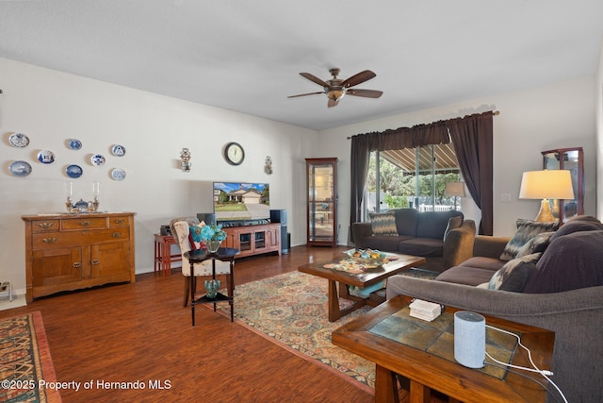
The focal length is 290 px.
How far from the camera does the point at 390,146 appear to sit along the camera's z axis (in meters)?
5.71

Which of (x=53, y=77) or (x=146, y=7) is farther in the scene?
(x=53, y=77)

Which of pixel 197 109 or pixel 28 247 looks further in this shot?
pixel 197 109

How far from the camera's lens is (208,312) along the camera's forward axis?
9.24ft

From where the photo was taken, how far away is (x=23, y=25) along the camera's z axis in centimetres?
266

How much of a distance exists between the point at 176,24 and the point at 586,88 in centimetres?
514

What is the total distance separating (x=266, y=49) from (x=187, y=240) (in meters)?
2.17

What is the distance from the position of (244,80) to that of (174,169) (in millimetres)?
1865

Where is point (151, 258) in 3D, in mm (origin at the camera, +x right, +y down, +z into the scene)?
(-2296, 864, 4383)

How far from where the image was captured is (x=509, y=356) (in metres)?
0.99

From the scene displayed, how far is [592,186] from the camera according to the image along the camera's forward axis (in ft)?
12.4

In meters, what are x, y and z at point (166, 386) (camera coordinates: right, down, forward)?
(-0.82, 1.12, 1.74)

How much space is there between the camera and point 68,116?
3.70 meters

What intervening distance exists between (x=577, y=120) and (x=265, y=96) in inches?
175

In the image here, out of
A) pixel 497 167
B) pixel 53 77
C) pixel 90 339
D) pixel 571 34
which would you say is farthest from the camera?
pixel 497 167

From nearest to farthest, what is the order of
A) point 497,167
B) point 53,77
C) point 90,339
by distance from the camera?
point 90,339 → point 53,77 → point 497,167

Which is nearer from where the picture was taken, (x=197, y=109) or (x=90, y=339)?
(x=90, y=339)

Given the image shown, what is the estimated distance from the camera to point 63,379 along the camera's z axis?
1796 mm

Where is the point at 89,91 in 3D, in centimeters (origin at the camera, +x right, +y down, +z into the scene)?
(-283, -148, 384)

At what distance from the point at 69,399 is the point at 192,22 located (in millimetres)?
2934

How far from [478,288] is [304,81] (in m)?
3.33

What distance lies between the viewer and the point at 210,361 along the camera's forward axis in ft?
6.50

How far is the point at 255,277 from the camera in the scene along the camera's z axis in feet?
13.1
